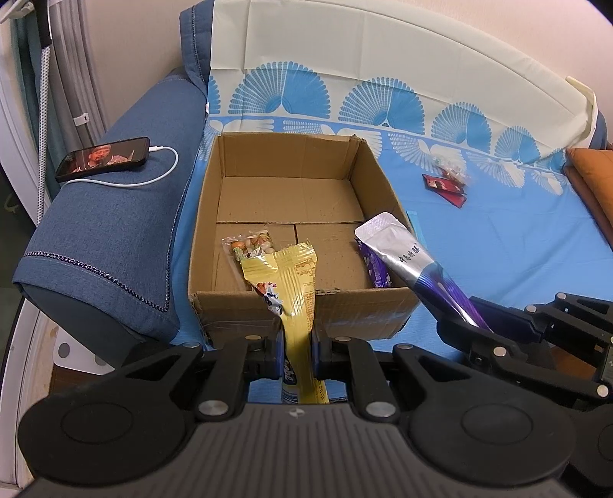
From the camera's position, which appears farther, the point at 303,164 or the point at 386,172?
the point at 386,172

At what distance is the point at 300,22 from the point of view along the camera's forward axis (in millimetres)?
562

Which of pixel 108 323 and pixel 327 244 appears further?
pixel 327 244

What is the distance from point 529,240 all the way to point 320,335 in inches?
29.86

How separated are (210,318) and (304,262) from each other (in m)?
0.199

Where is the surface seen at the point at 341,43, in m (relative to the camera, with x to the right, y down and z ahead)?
(0.116, -0.571, 0.601)

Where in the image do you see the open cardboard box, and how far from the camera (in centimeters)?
[291, 199], 53.4 centimeters

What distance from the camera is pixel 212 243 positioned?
42.4 cm

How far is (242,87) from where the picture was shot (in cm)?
65.0

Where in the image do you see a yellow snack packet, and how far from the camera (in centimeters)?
(291, 284), 14.2 centimeters

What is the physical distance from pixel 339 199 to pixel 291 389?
1.486 feet

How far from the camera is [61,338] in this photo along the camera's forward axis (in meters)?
0.720

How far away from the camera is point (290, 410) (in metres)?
0.059

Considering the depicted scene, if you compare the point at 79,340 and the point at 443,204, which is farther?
the point at 443,204

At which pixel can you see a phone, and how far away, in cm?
(104, 158), 34.6 cm

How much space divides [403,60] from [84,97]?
40.69 inches

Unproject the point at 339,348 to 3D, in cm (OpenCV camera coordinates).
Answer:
(1.5, 3.4, 10.2)

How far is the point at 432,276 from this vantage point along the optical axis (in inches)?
6.31

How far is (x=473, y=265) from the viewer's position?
508mm

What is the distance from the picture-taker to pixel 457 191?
64.0cm

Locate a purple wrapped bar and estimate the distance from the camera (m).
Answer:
[374,268], 0.419 m
